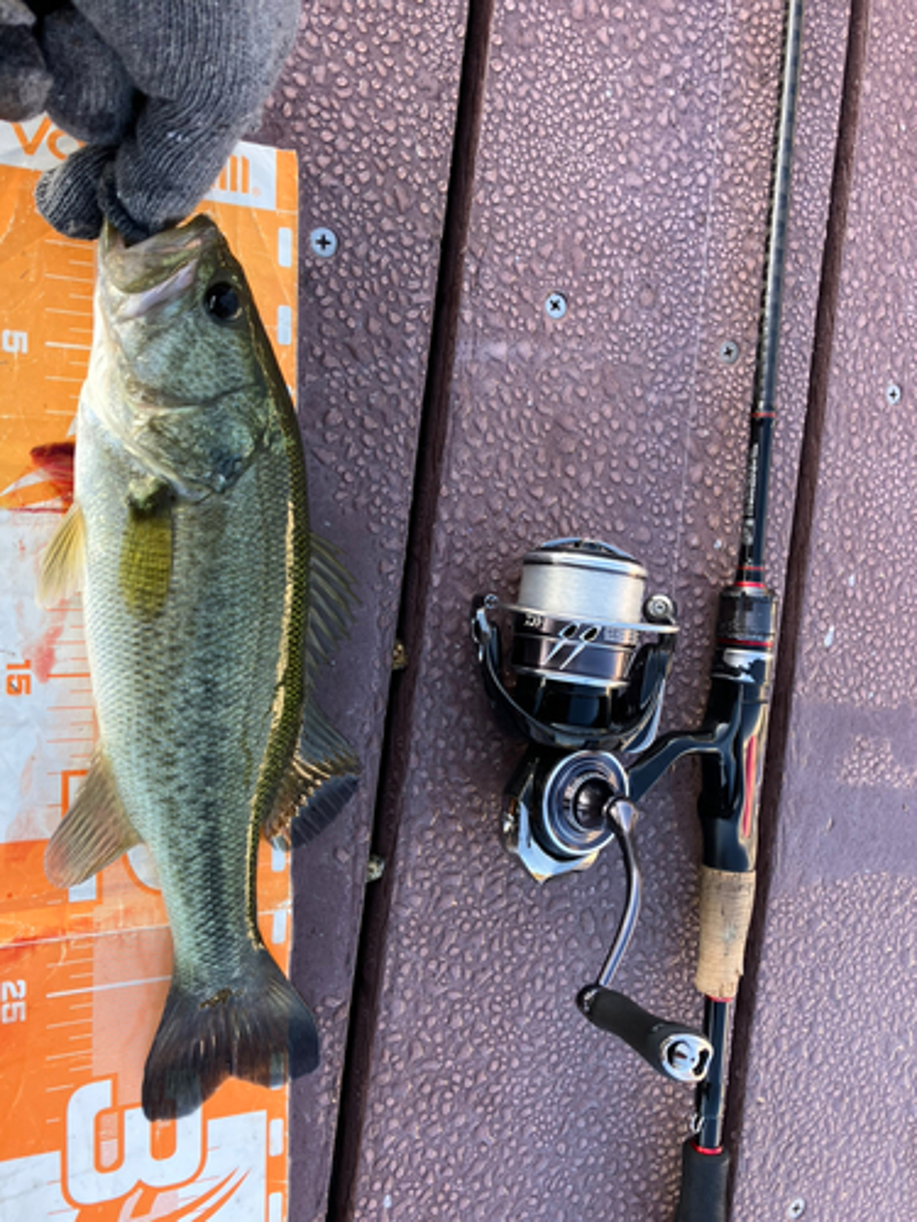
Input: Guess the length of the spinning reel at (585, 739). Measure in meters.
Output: 0.152 meters
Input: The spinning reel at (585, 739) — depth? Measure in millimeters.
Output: 342 millimeters
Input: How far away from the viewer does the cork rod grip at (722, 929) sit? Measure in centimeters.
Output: 37.6 centimeters
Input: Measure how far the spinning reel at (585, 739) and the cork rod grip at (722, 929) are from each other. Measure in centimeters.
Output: 8.6 centimeters
